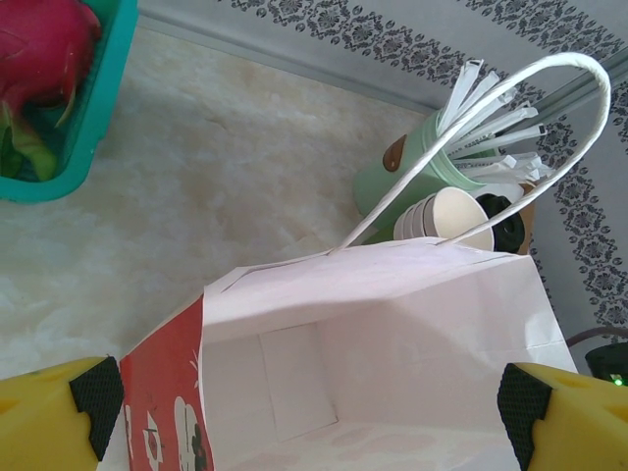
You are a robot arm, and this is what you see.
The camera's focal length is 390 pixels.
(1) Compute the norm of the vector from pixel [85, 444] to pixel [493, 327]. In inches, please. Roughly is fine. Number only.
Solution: 10
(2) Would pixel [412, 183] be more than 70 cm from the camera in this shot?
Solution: No
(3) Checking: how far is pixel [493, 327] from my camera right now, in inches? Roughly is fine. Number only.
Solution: 10
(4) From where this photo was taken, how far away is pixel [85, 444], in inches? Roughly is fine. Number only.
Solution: 3
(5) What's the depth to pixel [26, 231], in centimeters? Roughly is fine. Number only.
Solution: 34
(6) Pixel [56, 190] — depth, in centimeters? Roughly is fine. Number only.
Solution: 26
